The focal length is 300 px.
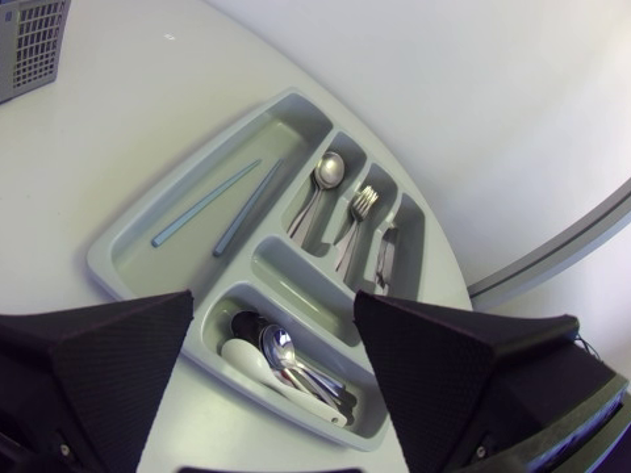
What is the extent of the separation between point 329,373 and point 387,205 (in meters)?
0.244

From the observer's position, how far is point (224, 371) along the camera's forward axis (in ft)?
0.583

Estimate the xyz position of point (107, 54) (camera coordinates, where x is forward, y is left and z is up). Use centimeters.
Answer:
(27.1, 27.1, 24.4)

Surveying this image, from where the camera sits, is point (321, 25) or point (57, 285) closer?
point (57, 285)

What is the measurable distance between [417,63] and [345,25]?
17.8 centimetres

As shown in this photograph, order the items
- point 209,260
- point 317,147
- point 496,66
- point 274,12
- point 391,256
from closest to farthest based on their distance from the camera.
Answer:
1. point 209,260
2. point 317,147
3. point 391,256
4. point 496,66
5. point 274,12

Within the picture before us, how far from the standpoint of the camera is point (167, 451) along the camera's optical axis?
14.7cm

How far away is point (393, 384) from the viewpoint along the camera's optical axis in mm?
82

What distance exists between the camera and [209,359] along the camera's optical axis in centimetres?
17.5

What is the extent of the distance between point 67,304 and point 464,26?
757mm

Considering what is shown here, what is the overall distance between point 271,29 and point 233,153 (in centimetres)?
46.9

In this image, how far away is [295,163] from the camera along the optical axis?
1.264 feet

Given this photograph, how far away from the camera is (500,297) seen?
537mm

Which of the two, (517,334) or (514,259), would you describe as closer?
(517,334)

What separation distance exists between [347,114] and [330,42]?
0.176 metres

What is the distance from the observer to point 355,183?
1.243ft

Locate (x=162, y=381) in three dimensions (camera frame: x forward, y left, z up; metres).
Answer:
(0.078, 0.047, -0.047)

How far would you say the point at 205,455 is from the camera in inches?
6.38

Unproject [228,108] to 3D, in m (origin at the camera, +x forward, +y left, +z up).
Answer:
(0.367, 0.116, 0.175)

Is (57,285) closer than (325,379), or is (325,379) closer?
(57,285)

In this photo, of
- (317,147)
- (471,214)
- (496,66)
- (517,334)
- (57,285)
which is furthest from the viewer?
(471,214)

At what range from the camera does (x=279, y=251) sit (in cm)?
25.3

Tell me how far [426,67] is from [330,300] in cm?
55.3
